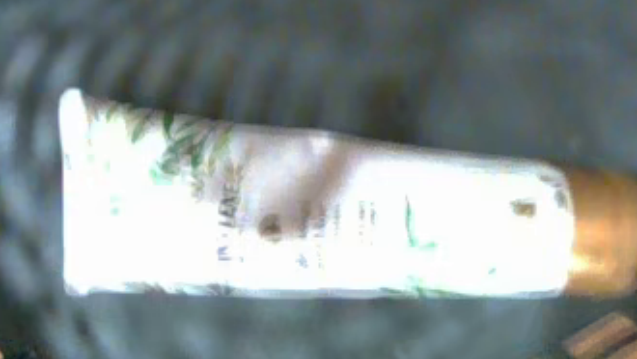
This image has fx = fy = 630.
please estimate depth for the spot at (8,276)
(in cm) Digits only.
25.8
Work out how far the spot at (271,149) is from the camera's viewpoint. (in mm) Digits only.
241
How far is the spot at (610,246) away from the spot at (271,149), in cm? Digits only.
12.8
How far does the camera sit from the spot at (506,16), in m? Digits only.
0.255
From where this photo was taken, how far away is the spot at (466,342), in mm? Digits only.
262
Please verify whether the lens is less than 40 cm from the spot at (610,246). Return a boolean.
True
